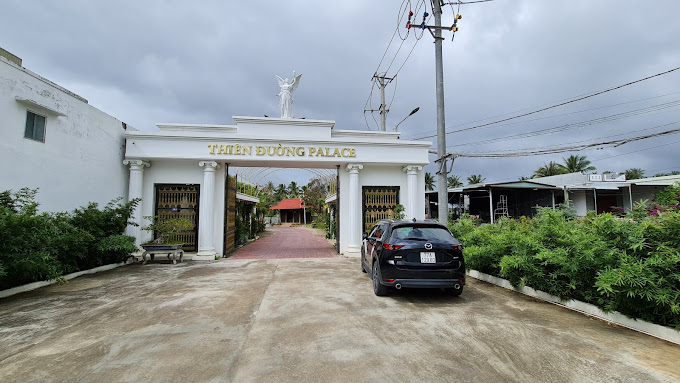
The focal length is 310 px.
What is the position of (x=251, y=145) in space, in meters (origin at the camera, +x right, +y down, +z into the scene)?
(-3.12, -1.62, 11.01)

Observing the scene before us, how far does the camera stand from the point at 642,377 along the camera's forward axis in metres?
2.88

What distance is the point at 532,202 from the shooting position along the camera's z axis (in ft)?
75.4

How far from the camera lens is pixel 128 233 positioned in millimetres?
10406

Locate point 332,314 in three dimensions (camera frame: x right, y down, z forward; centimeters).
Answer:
(-11, 187, 475)

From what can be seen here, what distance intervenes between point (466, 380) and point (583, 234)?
11.8 feet

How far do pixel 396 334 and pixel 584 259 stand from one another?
3.10m

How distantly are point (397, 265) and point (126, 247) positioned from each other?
763 centimetres

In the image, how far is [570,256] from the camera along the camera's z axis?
5098mm

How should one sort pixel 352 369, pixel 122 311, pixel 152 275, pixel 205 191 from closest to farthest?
pixel 352 369, pixel 122 311, pixel 152 275, pixel 205 191

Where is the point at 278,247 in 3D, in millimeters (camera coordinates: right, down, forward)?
(-3052, 2779, 15484)

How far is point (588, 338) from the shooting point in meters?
3.81

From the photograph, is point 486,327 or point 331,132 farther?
point 331,132

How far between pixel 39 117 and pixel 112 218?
3.06 meters

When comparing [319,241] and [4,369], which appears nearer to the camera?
[4,369]

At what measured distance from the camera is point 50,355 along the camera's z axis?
3.39m

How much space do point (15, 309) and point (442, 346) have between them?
21.7ft

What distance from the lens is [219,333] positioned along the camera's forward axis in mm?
4012

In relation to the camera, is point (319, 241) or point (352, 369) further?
point (319, 241)

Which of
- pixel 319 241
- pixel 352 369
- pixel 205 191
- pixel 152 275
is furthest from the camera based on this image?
pixel 319 241

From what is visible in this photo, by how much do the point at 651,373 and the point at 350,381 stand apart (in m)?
2.86

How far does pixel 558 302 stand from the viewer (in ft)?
17.2

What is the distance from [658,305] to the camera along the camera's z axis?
3.78 metres
